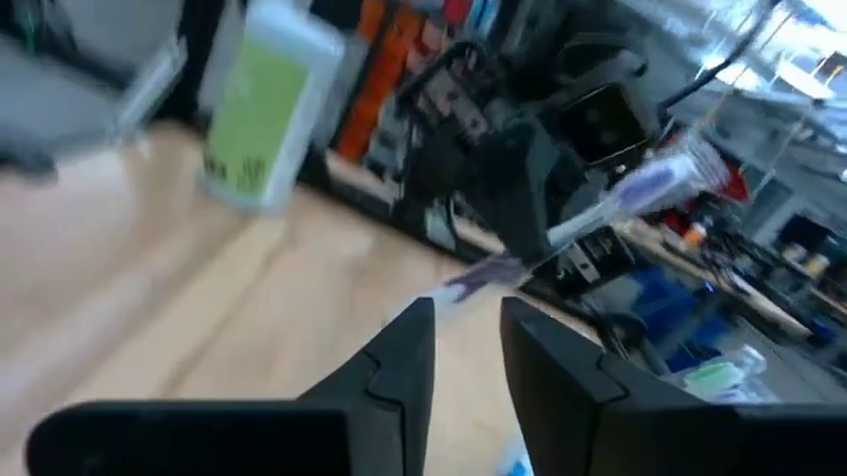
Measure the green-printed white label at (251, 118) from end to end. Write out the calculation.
True size ≈ 15.6 cm
Endpoints: (226, 187), (277, 52)
Size in the image = √((277 − 226)² + (187 − 52)²) = 144 px
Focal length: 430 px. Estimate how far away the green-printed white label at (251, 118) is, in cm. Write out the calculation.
Distance from the camera = focal length × true size ÷ size in the image = 430 × 15.6 ÷ 144 = 46.6 cm
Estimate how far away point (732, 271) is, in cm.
255.4
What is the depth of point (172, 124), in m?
0.590
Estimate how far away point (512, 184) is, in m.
0.221
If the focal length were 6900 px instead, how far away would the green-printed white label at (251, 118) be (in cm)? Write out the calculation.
Distance from the camera = focal length × true size ÷ size in the image = 6900 × 15.6 ÷ 144 = 747.5 cm
